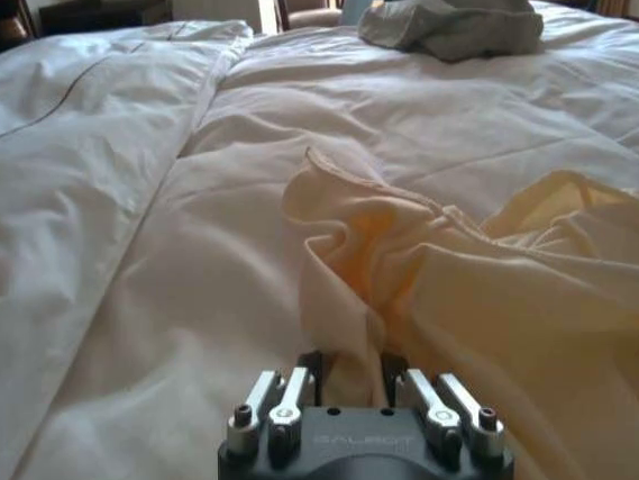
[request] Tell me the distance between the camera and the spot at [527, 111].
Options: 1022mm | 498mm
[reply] 498mm
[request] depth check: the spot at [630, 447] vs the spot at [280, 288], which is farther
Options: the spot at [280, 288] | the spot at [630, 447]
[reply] the spot at [280, 288]
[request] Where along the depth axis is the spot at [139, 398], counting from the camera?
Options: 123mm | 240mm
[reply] 240mm
